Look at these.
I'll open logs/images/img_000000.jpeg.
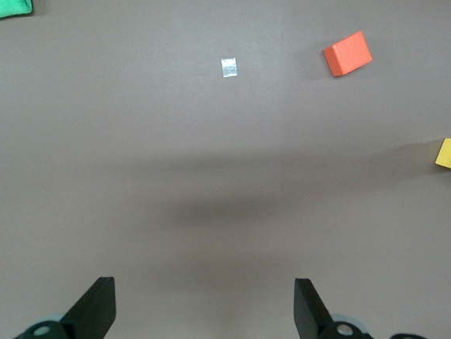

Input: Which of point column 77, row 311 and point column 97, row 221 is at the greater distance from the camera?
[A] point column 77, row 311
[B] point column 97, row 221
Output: B
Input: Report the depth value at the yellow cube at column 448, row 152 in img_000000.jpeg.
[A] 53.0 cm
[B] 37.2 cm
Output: A
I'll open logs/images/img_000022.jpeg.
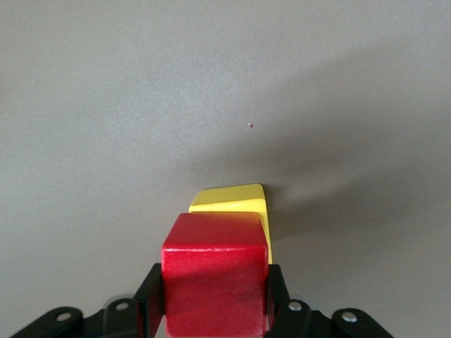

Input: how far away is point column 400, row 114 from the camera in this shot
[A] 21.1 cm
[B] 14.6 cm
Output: A
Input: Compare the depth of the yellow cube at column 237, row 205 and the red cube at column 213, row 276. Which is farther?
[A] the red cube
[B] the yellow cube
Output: B
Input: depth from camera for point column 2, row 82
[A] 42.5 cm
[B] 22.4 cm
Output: B
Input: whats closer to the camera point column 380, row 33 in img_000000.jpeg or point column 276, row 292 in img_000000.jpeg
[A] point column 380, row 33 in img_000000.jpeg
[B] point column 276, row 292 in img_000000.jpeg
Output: A
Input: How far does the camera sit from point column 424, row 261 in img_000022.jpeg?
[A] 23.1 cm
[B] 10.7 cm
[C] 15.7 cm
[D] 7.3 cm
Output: A
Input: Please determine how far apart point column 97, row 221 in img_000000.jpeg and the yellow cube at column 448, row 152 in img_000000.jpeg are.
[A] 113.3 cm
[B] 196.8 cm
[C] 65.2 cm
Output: C
